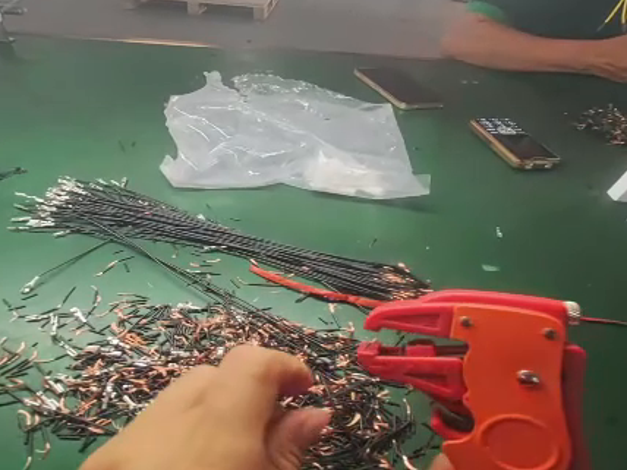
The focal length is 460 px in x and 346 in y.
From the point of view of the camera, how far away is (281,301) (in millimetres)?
334

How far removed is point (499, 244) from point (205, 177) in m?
0.275

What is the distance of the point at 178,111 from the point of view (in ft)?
1.513

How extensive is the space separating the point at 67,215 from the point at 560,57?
0.736 meters

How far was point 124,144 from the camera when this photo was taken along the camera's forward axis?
1.598 ft

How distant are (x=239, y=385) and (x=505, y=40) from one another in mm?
837

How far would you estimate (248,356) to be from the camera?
139mm

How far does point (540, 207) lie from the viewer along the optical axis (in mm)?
463

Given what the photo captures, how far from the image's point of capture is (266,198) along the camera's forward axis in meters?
0.434

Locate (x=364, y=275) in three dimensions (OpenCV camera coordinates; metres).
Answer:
(0.037, 0.040, 0.359)

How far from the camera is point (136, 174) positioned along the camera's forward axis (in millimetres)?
442

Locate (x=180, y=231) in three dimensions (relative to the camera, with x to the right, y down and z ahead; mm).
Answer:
(-110, -4, 376)

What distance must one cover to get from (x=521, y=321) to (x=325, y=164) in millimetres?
296

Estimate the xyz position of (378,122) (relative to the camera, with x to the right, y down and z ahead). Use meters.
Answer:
(0.078, -0.182, 0.554)

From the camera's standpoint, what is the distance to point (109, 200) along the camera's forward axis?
397 millimetres

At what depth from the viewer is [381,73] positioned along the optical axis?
2.468ft
